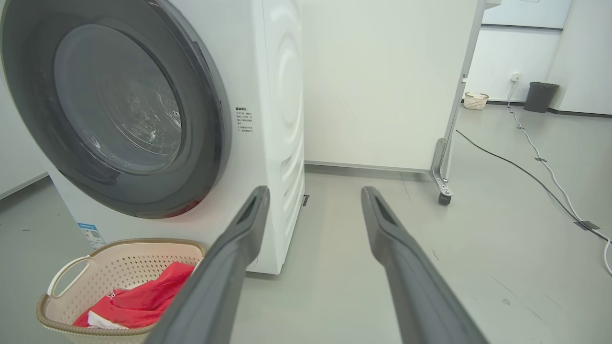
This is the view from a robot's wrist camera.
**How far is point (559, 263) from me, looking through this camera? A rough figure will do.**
611 millimeters

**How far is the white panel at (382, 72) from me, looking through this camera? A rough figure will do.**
800 millimeters

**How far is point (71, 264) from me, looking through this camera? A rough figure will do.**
453 millimeters

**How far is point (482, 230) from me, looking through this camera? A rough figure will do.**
747 millimeters

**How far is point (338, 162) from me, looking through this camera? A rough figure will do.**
1010 millimeters

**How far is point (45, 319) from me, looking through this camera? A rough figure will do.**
359 millimeters

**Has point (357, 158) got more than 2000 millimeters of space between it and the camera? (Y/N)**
N

